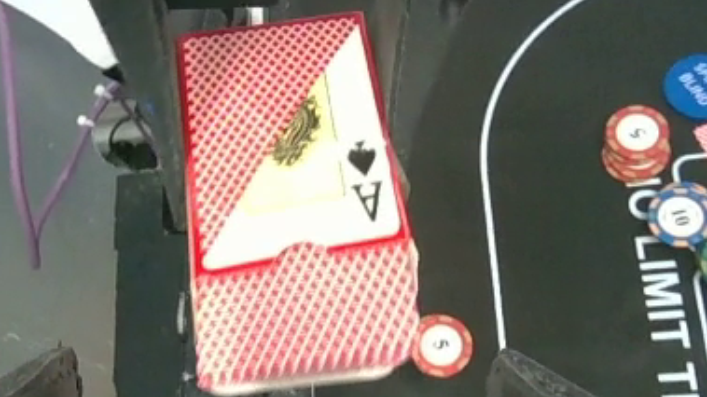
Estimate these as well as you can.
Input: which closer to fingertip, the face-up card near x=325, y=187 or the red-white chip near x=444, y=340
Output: face-up card
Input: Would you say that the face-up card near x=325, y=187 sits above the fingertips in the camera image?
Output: yes
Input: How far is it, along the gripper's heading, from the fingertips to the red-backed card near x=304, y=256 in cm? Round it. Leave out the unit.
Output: 6
